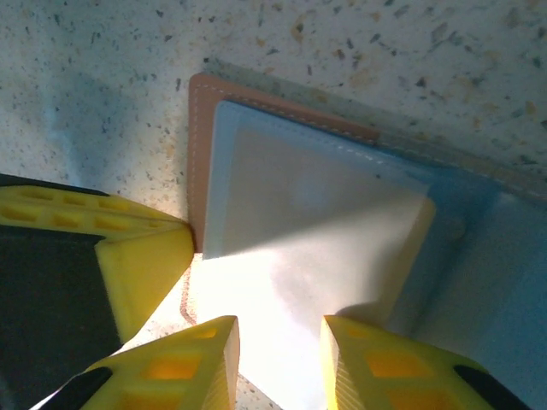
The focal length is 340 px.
Q: Distance of the point at (31,303) from camera < 2in? Write 1 for yes and 0 for no.
A: 0
Q: Which lies at a shorter distance from the camera: the point at (134,291) or the point at (497,173)?
A: The point at (497,173)
Q: What's the depth to the point at (269,13) (inches)?
A: 3.4in
Q: i need the depth for the point at (139,67)
Report lengths in inches.
A: 4.7in
Q: Compute the depth of the point at (307,276) in camera coordinates. Report lengths in inches.
A: 3.5in
Q: How much distance separates the camera from the point at (59,90) (inches)?
A: 6.0in
Q: I'm wondering how far the point at (59,90) is from the point at (134,291). Report lengths in inches.
A: 4.4in
